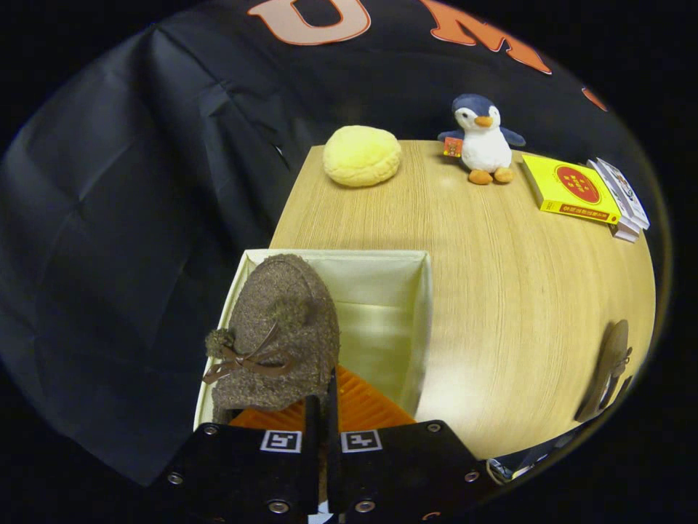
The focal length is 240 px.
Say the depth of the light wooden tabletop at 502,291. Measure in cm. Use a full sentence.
The range from the camera to the light wooden tabletop at 502,291 is 32.2 cm.
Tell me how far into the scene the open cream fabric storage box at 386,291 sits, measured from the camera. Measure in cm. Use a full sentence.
Along the camera's viewing axis, the open cream fabric storage box at 386,291 is 26.0 cm out.
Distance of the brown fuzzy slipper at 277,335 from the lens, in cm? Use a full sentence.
In camera coordinates, the brown fuzzy slipper at 277,335 has a depth of 12.4 cm.
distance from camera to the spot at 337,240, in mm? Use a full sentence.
From the lens, the spot at 337,240 is about 432 mm away.
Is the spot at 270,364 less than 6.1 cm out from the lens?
nope
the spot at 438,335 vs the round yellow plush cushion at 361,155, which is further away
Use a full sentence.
In this photo, of the spot at 438,335 and the round yellow plush cushion at 361,155, the more distant one is the round yellow plush cushion at 361,155.
